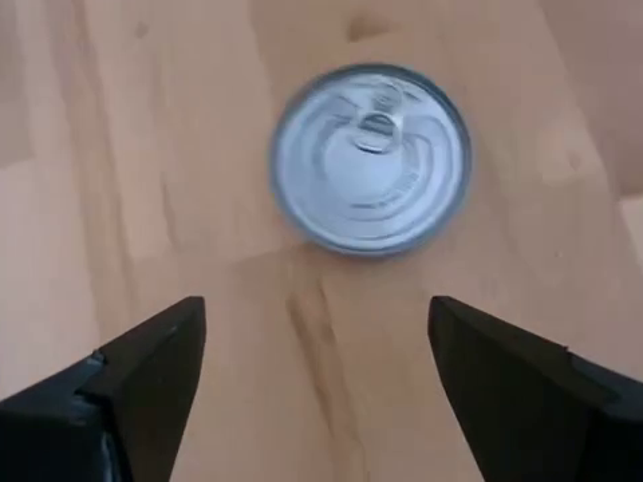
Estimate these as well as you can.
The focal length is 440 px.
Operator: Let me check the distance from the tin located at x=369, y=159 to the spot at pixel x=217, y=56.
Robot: Roughly 11.2 cm.
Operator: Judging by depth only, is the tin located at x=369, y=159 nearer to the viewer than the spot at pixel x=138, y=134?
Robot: Yes.
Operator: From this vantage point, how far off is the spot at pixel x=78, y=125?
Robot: Roughly 23.8 cm.
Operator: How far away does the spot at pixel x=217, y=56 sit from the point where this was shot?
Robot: Roughly 23.6 cm.
